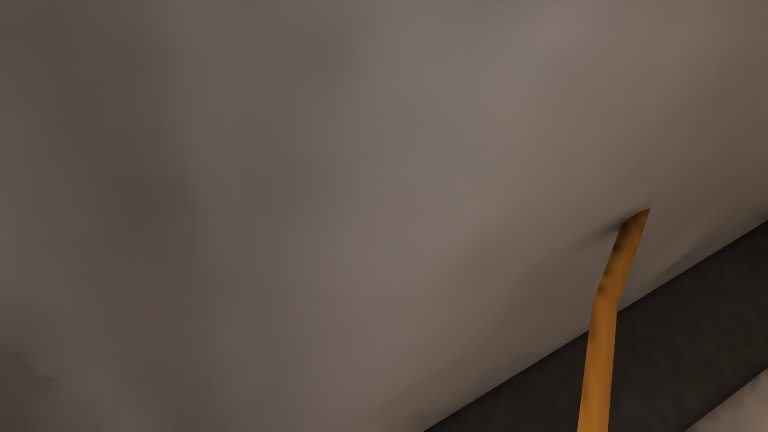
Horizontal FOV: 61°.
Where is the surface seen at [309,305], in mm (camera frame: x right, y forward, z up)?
(-53, 464, -64)

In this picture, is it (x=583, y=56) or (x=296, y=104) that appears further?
(x=583, y=56)

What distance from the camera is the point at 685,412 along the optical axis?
1.51 meters

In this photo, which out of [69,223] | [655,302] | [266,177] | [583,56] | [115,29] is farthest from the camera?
[655,302]

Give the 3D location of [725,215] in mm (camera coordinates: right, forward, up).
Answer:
(682, 1300, 1)

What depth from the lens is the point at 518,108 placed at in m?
0.40

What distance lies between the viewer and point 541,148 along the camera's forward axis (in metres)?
0.47

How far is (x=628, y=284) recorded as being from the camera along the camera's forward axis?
132.7 centimetres

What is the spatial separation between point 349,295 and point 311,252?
4.10 inches

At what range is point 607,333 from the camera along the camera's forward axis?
678 mm

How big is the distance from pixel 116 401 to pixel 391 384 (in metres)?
0.47

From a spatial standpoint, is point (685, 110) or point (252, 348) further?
point (685, 110)

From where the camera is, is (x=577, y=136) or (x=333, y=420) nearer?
(x=577, y=136)

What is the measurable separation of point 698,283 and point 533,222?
1321 mm

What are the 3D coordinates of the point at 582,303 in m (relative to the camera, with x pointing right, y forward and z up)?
(0.362, 1.186, -0.159)

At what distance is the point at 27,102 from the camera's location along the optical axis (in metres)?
0.20

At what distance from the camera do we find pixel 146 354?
38.5cm

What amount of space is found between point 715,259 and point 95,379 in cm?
175.7

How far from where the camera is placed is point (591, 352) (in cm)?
66.5

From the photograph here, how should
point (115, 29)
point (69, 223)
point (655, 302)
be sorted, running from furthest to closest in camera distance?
1. point (655, 302)
2. point (69, 223)
3. point (115, 29)

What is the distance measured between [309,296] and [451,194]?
4.75 inches

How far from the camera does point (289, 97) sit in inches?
10.60

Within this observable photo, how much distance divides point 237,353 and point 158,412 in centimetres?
7.4
